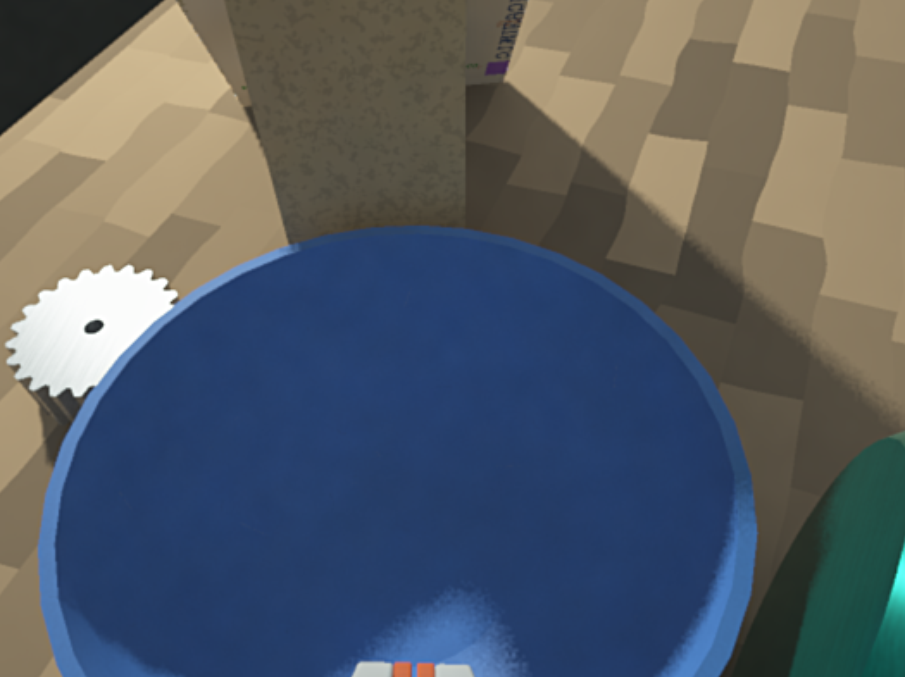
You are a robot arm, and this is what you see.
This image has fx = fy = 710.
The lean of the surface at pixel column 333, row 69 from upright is 0°.
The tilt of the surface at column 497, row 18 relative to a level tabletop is 52°.
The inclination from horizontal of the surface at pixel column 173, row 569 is 54°.
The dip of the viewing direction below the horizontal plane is 49°.
